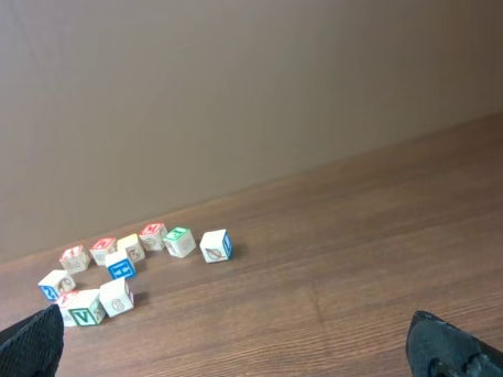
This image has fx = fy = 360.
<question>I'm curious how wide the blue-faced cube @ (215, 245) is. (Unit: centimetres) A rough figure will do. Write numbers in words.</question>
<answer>Four centimetres</answer>
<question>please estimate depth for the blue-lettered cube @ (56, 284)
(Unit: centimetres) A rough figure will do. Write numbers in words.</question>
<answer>Forty-eight centimetres</answer>
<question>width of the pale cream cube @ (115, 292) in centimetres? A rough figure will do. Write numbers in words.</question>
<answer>Three centimetres</answer>
